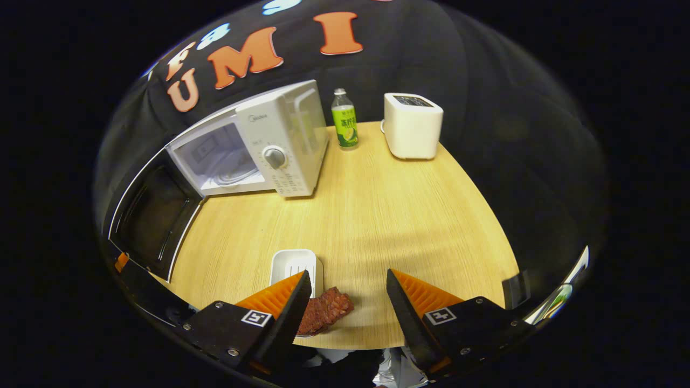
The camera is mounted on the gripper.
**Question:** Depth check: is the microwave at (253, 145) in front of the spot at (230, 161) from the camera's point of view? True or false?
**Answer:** true

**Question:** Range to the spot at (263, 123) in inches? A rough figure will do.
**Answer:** 9 inches

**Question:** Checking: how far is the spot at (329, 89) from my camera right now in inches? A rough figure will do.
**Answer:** 21 inches

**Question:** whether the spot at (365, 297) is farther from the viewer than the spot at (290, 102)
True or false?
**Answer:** false

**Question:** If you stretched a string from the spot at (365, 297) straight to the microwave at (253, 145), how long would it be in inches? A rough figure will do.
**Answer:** 13 inches

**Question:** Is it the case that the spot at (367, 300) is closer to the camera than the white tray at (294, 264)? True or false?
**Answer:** true

